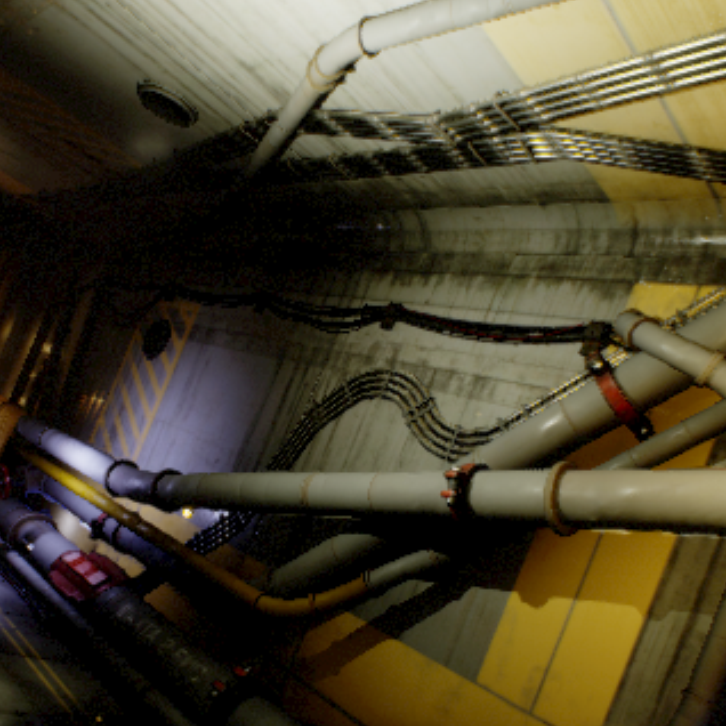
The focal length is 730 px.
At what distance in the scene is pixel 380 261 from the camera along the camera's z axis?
10.9m

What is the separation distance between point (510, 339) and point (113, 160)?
806 centimetres

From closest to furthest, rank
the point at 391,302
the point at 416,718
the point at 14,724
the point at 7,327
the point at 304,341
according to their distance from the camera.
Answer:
the point at 14,724 < the point at 416,718 < the point at 391,302 < the point at 304,341 < the point at 7,327

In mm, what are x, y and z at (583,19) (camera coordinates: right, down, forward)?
(1586, -2474, 6027)

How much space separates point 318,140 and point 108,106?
3.54 metres

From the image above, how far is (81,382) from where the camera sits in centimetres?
1579

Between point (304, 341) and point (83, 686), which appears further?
point (304, 341)

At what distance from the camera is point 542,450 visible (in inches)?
284

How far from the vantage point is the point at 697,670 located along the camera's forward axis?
5.92 meters

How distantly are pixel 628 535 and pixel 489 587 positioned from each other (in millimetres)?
1520

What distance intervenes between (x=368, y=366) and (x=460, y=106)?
3676mm

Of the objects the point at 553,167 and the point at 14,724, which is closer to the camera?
the point at 14,724

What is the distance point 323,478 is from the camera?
816 cm

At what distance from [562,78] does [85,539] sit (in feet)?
36.4

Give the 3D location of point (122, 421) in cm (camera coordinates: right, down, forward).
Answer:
(-478, 121, 1397)

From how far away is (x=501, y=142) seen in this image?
775 centimetres

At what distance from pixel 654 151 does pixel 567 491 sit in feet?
10.2

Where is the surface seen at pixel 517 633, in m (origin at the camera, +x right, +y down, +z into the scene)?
(1.53, 2.77, 7.23)

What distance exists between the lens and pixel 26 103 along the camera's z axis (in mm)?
11940

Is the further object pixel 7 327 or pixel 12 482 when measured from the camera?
pixel 7 327

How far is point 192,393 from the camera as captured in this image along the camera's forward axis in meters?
12.7

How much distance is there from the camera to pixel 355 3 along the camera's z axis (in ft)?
22.3

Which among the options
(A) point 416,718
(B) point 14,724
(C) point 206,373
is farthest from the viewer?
(C) point 206,373
